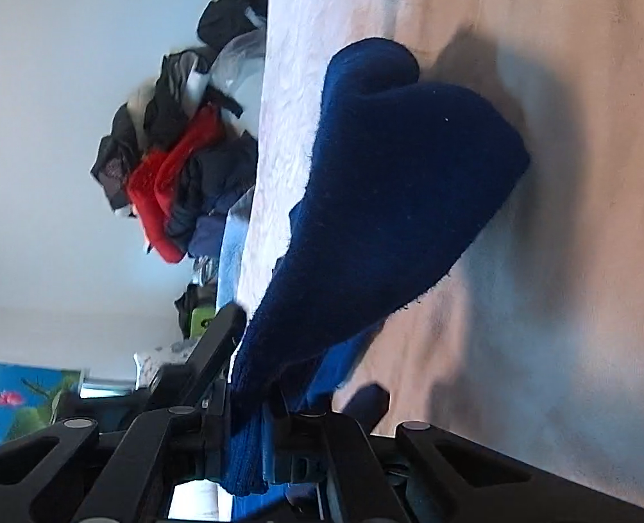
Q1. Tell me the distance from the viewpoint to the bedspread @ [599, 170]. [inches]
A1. Along the camera's viewing axis, the bedspread @ [599, 170] is 4.4 in out.

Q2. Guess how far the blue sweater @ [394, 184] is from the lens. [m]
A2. The range from the camera to the blue sweater @ [394, 184] is 0.121 m.

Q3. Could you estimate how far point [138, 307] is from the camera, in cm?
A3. The z-distance from the camera to point [138, 307] is 304.6 cm.

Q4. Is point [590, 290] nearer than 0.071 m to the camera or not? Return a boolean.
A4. False

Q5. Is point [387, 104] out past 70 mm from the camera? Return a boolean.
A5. True

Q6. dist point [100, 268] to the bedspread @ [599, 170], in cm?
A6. distance from point [100, 268] to the bedspread @ [599, 170] is roughly 304.5 cm

